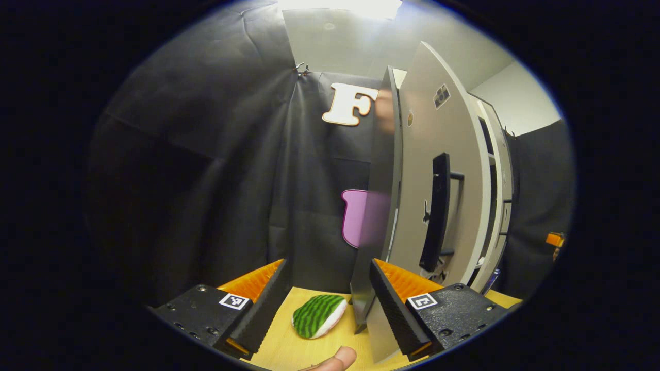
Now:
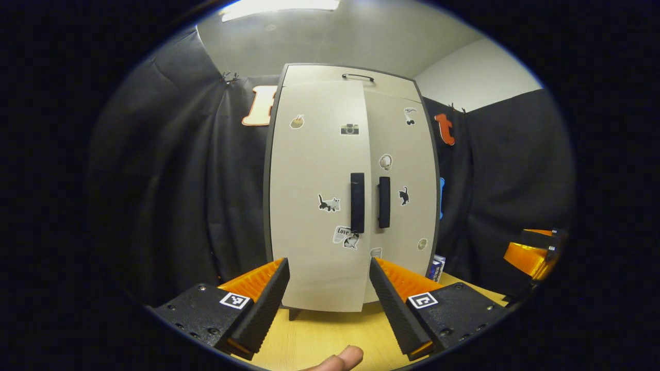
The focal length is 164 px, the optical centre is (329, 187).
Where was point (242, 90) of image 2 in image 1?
[318, 85]
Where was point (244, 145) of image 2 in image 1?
[319, 142]
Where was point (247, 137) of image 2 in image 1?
[326, 134]
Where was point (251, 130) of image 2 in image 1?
[331, 128]
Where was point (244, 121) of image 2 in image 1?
[325, 117]
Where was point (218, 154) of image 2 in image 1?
[290, 148]
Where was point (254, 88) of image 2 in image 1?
[333, 85]
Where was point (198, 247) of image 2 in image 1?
[252, 252]
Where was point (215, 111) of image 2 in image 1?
[288, 101]
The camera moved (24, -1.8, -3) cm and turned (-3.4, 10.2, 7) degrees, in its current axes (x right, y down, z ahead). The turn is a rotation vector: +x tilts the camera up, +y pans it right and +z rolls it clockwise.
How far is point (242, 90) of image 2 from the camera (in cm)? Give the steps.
Match in image 1: (318, 85)
Lens distortion: too large to triangulate
Depth ≈ 70.8 cm
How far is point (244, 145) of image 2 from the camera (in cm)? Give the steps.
Match in image 1: (319, 142)
Lens distortion: too large to triangulate
Depth ≈ 71.6 cm
